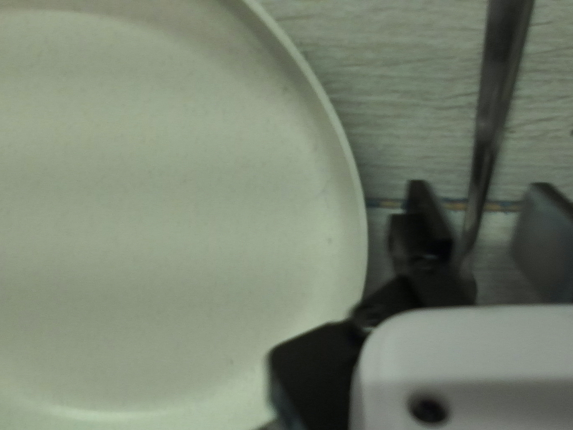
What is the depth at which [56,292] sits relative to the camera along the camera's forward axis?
20.3 centimetres

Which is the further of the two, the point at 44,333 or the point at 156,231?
the point at 44,333

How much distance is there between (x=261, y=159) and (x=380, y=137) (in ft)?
0.158

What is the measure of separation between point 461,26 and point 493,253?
9.8cm

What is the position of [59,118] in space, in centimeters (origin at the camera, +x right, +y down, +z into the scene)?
(-8.5, -3.6, 16.5)

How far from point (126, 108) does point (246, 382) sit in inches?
5.42

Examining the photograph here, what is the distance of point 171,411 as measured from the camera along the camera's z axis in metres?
0.232

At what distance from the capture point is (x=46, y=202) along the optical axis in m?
0.182

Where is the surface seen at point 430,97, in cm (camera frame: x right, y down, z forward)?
(5.5, -4.5, 16.1)

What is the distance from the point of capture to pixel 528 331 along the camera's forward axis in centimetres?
7.4

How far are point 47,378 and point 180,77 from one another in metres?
0.175

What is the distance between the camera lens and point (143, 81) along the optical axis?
0.516 ft

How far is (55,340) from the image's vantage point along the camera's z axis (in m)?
0.217

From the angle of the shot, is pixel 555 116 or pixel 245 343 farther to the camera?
pixel 245 343

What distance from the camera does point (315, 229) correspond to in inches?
6.87

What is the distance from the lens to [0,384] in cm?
23.2

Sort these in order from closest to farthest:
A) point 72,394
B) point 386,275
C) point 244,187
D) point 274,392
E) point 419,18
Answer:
point 274,392 < point 419,18 < point 244,187 < point 386,275 < point 72,394
